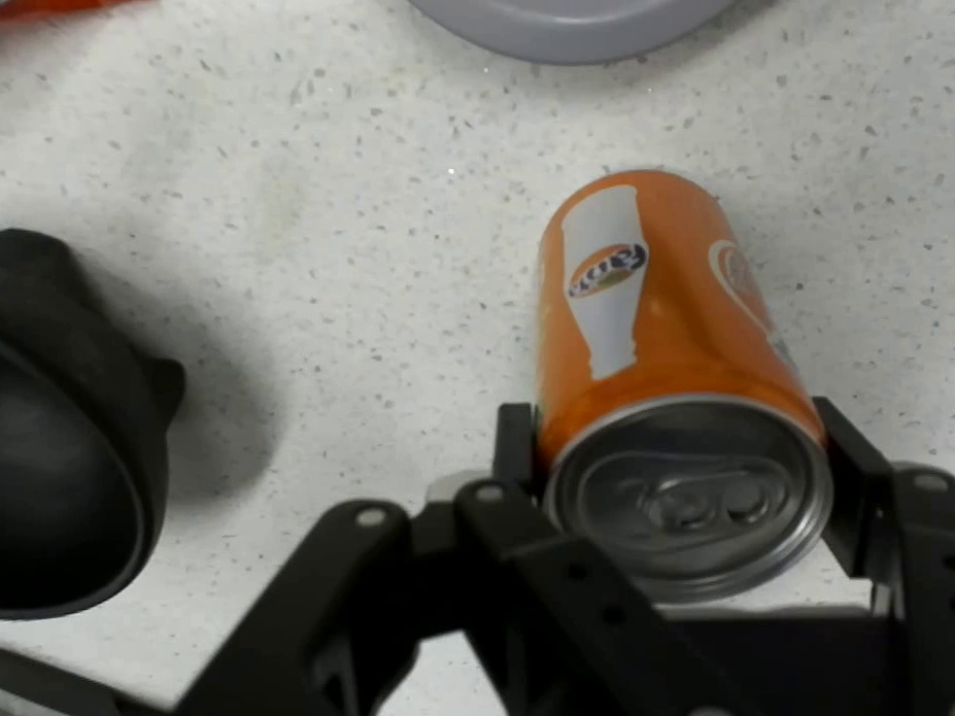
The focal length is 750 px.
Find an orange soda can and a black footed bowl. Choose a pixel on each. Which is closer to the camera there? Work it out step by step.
Orange soda can: at (654, 300), depth ≈ 15.6 cm
Black footed bowl: at (5, 434), depth ≈ 25.2 cm
Comparison: 15.6 < 25.2
Answer: orange soda can
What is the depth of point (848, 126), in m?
0.201
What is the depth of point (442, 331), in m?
0.243
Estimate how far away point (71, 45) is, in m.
0.196
